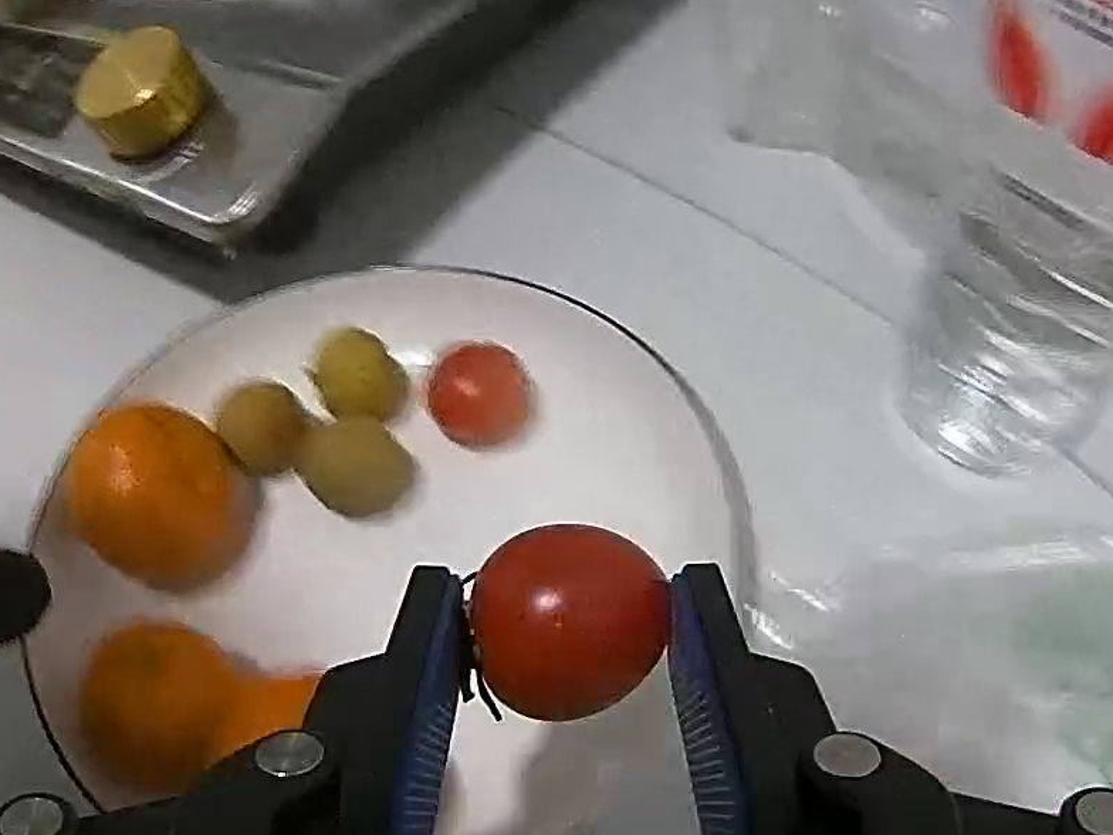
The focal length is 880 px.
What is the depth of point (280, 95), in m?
0.244
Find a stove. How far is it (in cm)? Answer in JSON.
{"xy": [327, 23], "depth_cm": 27.0}
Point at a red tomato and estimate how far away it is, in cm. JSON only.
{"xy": [571, 612], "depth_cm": 11.1}
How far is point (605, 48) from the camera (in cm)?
40.6
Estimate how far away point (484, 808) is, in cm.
16.7
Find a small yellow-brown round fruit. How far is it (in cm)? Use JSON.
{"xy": [358, 472], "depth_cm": 20.9}
